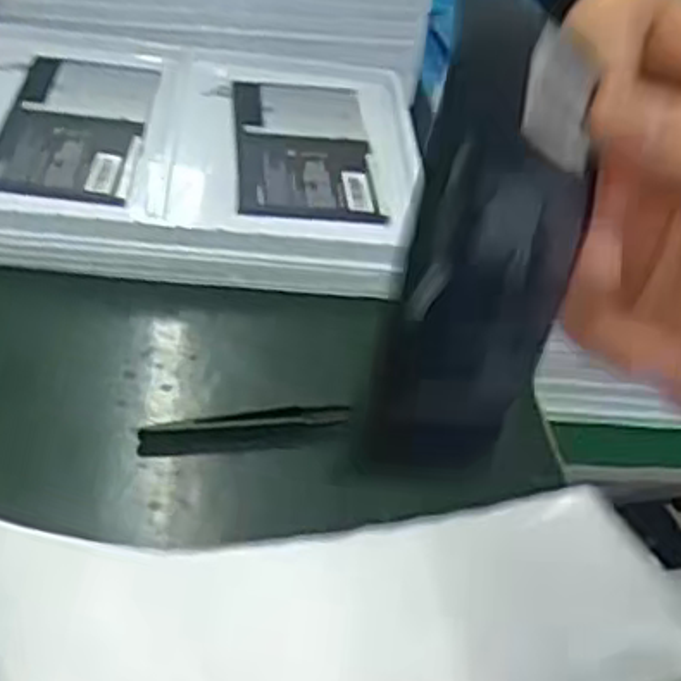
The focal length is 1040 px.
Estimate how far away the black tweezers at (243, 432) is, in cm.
51.8
